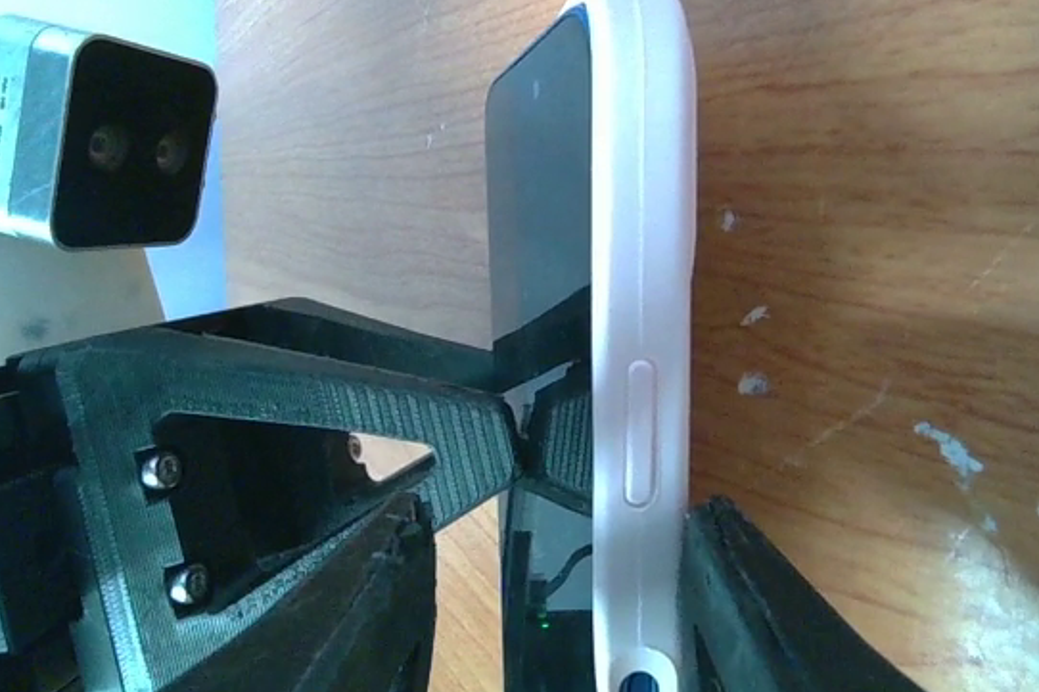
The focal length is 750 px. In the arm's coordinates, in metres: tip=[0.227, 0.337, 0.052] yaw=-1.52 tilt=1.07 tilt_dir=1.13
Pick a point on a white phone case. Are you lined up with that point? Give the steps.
White phone case: pixel (646, 196)
Where the gripper would land if lowered vertically: (791, 467)
Error right in the image: about 0.012 m (measured parallel to the ground, though from here the point appears left of the landing spot)
Error up in the image: about 0.041 m
Image right, in the arm's axes = (cos(yaw), sin(yaw)) = (cos(-1.52), sin(-1.52)) = (0.051, -0.999)
Image up, in the arm's axes = (-sin(yaw), cos(yaw)) = (0.999, 0.051)
Move = error right * image right + error up * image up = 0.012 * (0.051, -0.999) + 0.041 * (0.999, 0.051) = (0.042, -0.010) m
Goal = tip + move = (0.227, 0.337) + (0.042, -0.010) = (0.269, 0.327) m
Length of the move = sqrt(0.042^2 + (-0.010)^2) = 0.043 m
Lined up (within 0.02 m)? 0.043 >= 0.02, so no
